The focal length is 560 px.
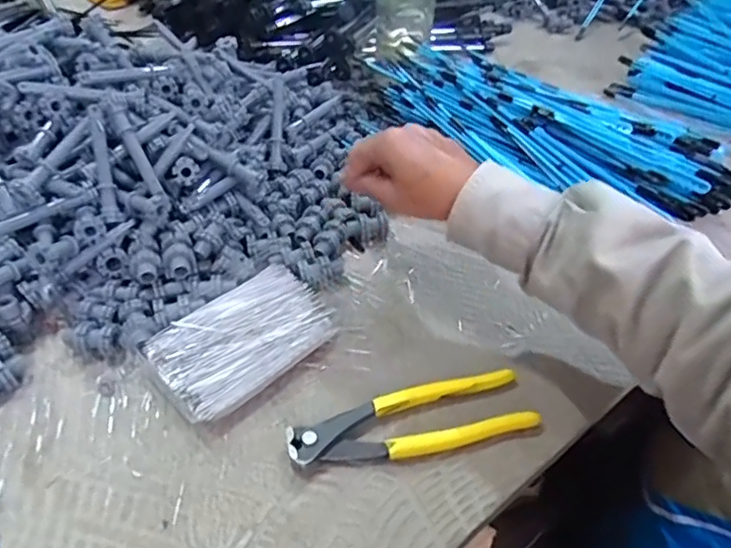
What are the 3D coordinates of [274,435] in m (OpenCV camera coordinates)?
(-0.061, 0.108, 0.372)

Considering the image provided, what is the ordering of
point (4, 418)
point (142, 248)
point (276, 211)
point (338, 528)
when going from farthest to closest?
point (276, 211)
point (142, 248)
point (4, 418)
point (338, 528)

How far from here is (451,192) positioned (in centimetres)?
37.9

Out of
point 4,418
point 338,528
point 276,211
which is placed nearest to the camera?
point 338,528

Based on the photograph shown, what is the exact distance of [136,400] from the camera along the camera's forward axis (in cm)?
39.1

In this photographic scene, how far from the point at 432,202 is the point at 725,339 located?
0.191 metres

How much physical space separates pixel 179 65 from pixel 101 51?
67mm

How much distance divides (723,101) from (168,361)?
2.164 feet

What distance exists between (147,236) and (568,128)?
1.257 ft

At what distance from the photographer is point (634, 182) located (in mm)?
493

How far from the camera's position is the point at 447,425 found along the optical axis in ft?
1.260

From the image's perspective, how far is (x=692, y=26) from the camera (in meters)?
0.669

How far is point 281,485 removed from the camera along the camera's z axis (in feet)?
1.146

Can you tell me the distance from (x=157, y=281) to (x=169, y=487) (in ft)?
0.525

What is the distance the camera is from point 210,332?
0.404 meters

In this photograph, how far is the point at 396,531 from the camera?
33.3 cm

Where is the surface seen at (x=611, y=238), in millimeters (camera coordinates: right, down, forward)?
(142, -20, 320)

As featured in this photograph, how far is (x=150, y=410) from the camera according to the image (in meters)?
0.385

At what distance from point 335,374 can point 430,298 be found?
4.31 inches

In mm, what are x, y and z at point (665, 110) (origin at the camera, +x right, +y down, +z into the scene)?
(362, -197, 670)

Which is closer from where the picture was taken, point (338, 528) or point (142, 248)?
point (338, 528)

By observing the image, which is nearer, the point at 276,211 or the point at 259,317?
the point at 259,317

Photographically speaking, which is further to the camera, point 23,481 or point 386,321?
point 386,321
